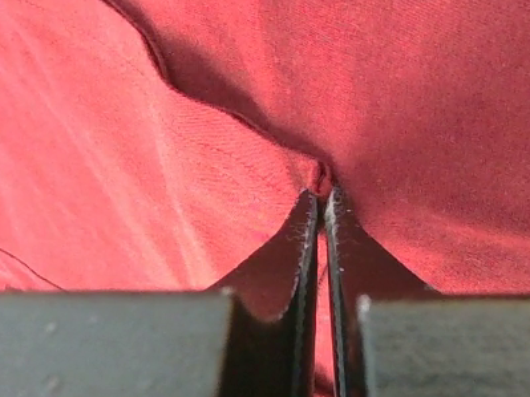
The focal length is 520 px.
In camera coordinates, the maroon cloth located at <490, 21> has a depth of 10.9 cm.
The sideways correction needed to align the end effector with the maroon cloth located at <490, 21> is 3.6 cm right.
